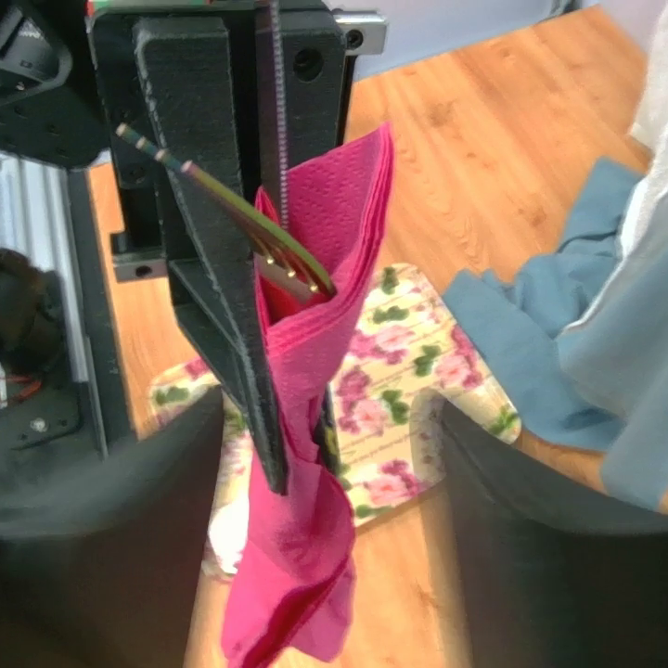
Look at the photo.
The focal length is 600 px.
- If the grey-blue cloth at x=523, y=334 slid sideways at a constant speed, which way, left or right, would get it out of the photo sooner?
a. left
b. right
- b.
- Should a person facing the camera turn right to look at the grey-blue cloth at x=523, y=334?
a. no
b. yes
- a.
